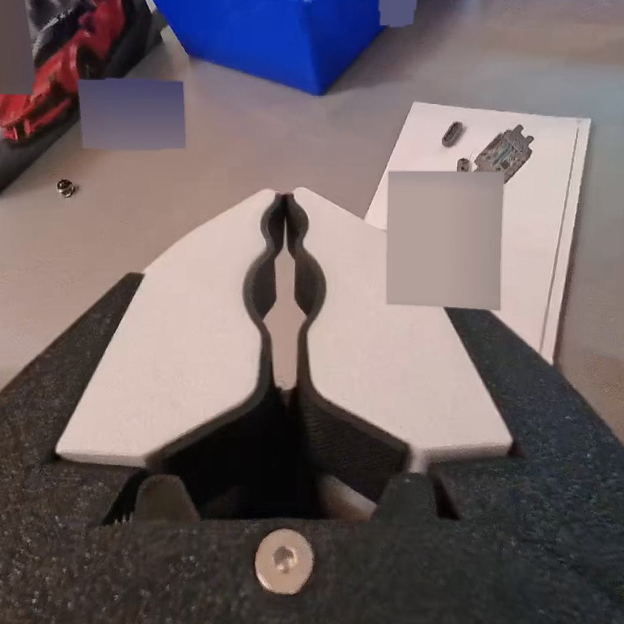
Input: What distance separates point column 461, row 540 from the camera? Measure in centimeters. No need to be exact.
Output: About 6cm.
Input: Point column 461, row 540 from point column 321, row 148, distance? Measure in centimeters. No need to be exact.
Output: About 36cm.
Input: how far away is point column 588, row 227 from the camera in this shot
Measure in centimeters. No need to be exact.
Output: About 30cm.
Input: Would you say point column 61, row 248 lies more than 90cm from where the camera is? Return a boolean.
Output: False
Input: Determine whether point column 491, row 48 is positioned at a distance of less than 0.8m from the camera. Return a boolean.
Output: True
